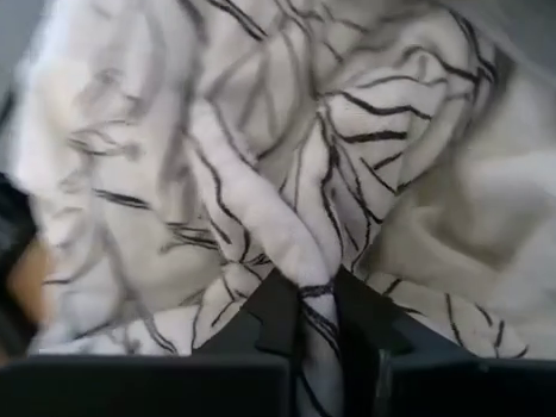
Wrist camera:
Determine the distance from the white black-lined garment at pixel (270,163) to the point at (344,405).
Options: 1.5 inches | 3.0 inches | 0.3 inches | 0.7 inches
3.0 inches
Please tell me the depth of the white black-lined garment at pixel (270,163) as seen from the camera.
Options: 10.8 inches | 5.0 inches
5.0 inches
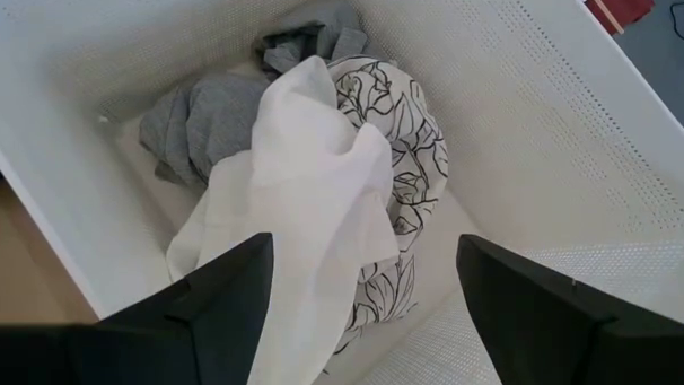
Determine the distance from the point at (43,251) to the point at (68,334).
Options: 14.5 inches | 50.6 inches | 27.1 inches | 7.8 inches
14.5 inches
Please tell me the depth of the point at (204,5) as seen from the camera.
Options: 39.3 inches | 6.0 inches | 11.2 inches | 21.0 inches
11.2 inches
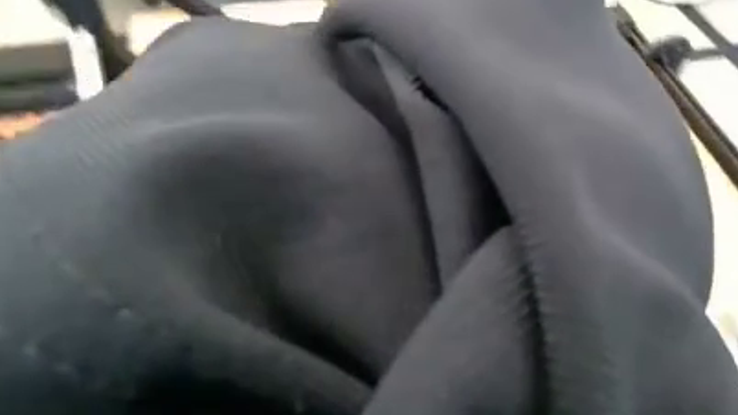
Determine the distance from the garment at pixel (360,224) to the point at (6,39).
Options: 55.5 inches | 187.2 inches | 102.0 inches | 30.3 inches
102.0 inches
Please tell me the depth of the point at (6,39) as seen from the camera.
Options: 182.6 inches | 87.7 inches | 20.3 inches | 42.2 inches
87.7 inches
